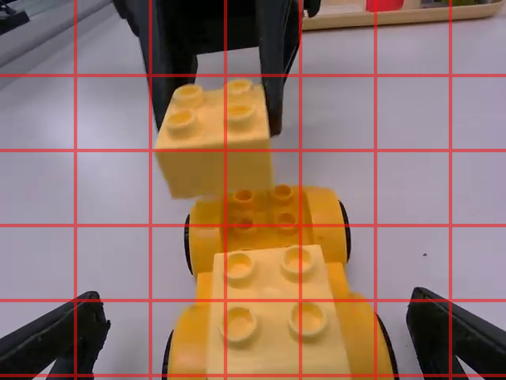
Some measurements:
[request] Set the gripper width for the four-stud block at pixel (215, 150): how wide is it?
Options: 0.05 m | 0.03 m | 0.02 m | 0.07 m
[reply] 0.03 m
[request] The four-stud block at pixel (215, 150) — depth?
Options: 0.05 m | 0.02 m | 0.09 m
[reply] 0.09 m
